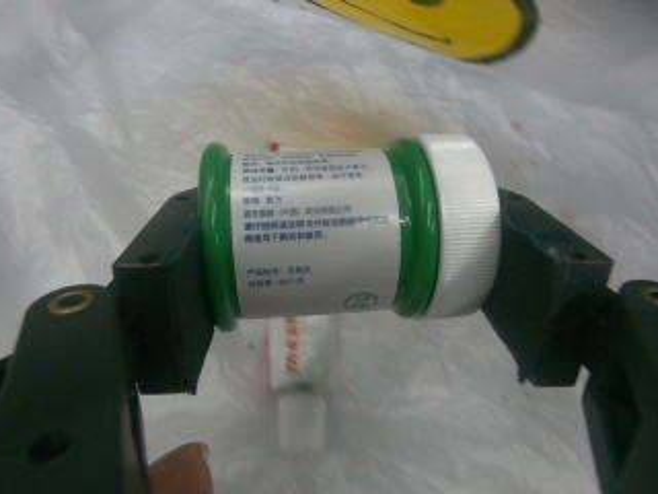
real distance the point at (439,464) to the green-and-white bottle at (346,225) (mm):
110
3D distance between the point at (401,330) and the point at (461,235) (mm):
99
the green-and-white bottle at (346,225) distance from lens (mm):
80
